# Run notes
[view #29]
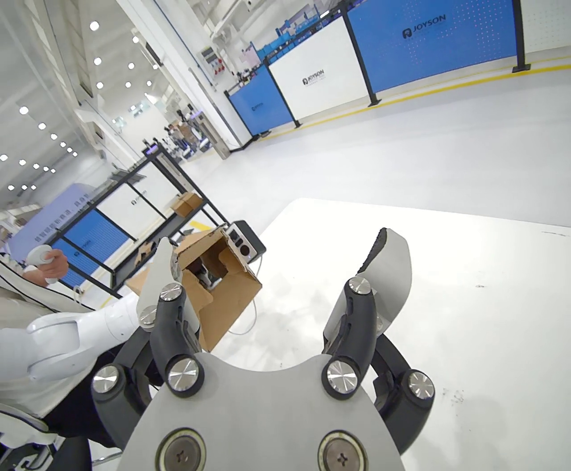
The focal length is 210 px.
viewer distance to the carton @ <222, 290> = 0.19 m.
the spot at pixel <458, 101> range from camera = 1.75 m.
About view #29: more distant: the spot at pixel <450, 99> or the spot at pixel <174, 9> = The spot at pixel <174, 9>.
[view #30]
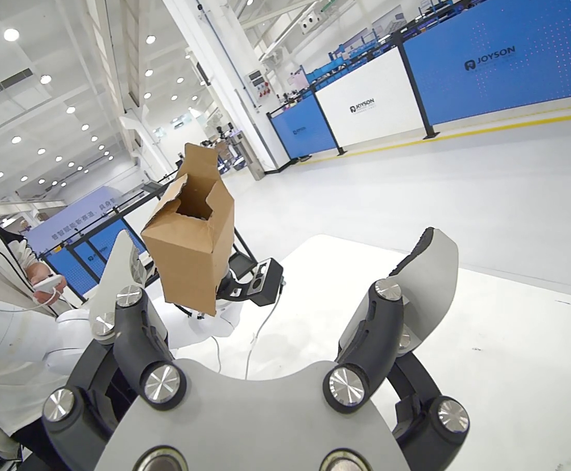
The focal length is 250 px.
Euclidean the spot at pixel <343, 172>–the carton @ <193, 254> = 3.20 m.
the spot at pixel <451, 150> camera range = 2.34 m.
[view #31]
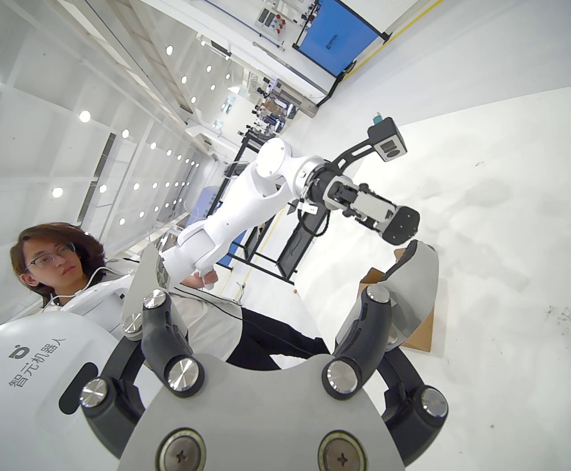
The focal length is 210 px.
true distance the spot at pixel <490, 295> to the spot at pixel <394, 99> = 2.32 m.
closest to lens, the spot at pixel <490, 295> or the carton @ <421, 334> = The spot at pixel <490, 295>.
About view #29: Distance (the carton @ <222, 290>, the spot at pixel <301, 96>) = 3.71 m.
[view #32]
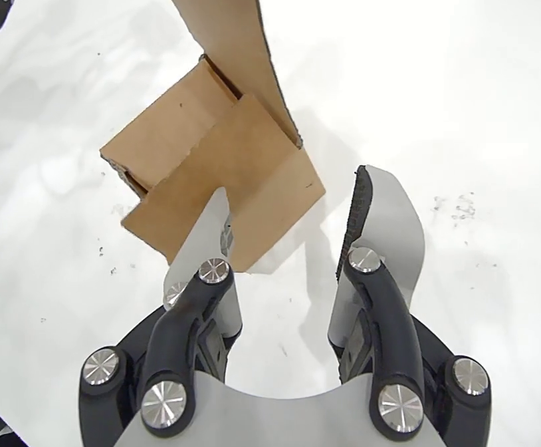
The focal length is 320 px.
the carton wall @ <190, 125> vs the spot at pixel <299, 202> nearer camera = The carton wall @ <190, 125>.
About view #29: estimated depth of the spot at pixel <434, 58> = 1.95 m.
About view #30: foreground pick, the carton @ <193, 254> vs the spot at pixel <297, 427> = The spot at pixel <297, 427>.
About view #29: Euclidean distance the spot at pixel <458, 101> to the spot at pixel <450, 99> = 0.12 m.
